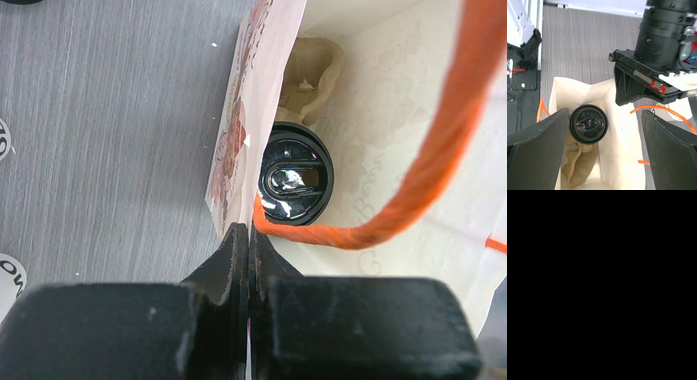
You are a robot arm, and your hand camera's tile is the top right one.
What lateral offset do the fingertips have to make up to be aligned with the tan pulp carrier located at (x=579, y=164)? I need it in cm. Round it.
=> left by 7
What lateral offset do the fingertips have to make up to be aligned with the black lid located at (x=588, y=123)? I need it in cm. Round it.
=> left by 4
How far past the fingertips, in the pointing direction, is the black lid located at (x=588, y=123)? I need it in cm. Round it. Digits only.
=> 8
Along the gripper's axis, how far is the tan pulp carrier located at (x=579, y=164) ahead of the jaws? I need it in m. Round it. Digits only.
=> 0.04
